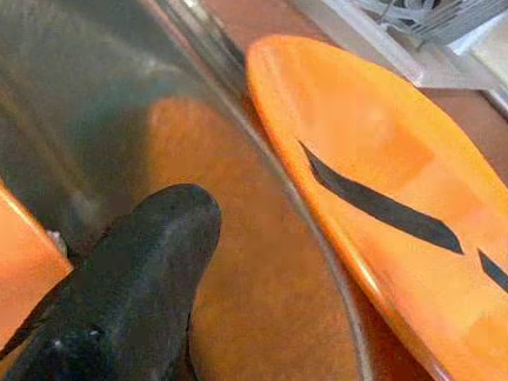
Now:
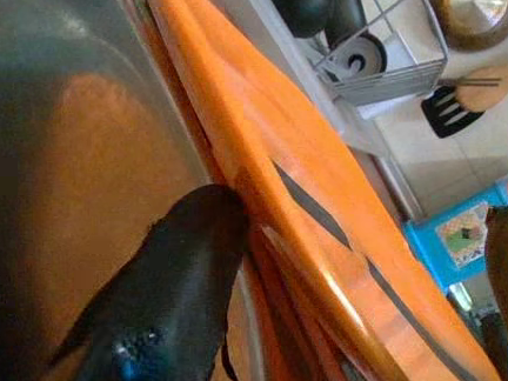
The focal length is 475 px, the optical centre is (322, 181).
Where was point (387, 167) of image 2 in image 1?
[500, 98]
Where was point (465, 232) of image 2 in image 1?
out of view
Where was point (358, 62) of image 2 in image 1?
out of view
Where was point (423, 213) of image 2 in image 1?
out of view
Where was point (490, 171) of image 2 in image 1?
out of view
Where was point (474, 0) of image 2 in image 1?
out of view
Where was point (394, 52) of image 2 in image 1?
out of view
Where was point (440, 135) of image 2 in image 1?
out of view
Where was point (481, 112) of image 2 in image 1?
out of view
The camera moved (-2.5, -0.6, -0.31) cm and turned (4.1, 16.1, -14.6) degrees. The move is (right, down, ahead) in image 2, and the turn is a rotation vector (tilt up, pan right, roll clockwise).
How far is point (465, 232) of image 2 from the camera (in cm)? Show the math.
Same point in image 1: out of view, so can't triangulate
Estimated depth ≈ 61.5 cm
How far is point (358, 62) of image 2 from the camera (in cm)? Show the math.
Same point in image 1: out of view, so can't triangulate
Estimated depth ≈ 50.6 cm
